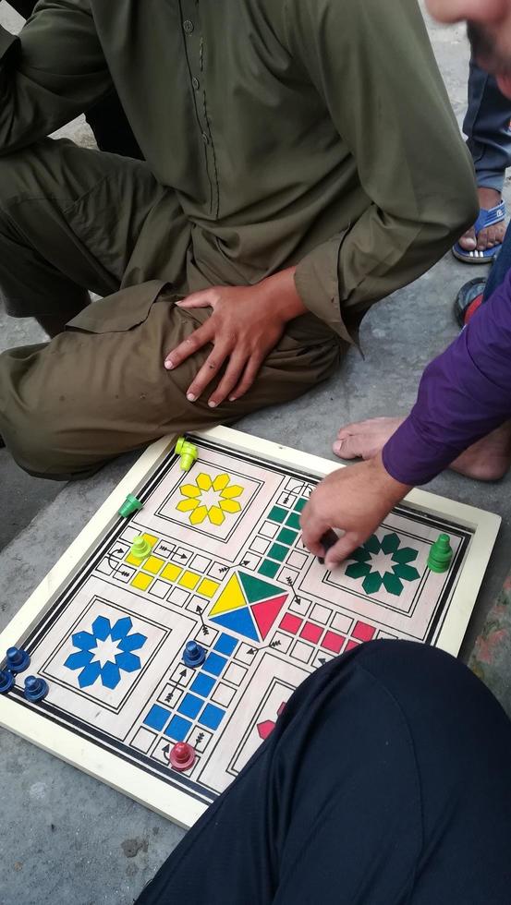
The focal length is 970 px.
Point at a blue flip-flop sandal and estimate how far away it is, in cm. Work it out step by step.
Location: (478, 226)
Endpoints: (468, 263), (501, 201)
Size in pixels = √((501 - 468)² + (263 - 201)²) = 70 px
Real size ≈ 15.0 cm
Depth = focal length · real size / size in pixels = 970 · 15.0 / 70 = 207.9 cm
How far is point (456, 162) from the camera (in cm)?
147.2
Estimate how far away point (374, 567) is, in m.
1.55
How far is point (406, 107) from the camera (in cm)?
141.4
